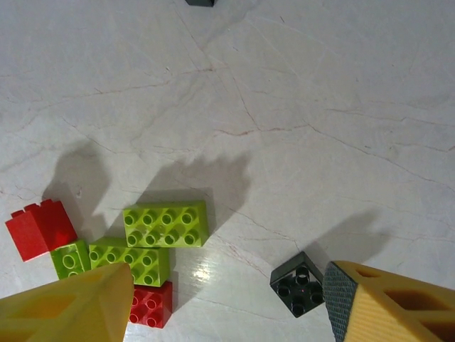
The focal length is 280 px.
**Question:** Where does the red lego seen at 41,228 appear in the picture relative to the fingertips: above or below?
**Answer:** above

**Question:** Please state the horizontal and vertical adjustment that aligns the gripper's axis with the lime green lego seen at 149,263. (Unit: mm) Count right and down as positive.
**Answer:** [-61, 90]

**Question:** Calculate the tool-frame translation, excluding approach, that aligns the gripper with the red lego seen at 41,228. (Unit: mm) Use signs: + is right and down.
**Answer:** [-154, 71]

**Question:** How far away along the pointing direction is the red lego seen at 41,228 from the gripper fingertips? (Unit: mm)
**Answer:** 117

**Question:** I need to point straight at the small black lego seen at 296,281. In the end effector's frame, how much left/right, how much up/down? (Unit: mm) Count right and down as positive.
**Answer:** [48, 80]

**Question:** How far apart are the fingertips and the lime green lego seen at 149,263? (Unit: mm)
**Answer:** 146

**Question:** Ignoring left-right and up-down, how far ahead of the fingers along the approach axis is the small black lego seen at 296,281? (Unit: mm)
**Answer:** 72

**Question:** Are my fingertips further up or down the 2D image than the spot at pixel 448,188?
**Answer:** down

